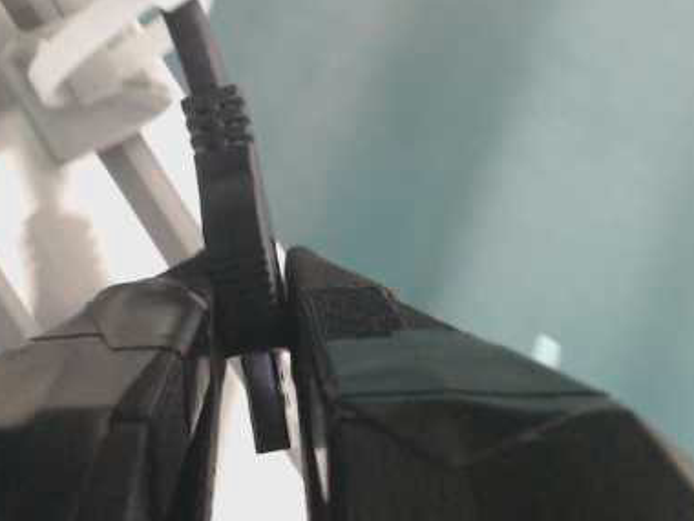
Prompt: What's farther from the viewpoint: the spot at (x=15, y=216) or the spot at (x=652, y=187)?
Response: the spot at (x=652, y=187)

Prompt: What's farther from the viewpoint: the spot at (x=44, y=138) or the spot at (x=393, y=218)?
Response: the spot at (x=393, y=218)

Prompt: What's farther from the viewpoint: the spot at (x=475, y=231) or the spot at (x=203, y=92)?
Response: the spot at (x=475, y=231)

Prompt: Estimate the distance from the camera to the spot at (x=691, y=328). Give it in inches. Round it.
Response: approx. 10 in

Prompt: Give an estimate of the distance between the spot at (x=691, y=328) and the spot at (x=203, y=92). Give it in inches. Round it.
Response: approx. 6 in

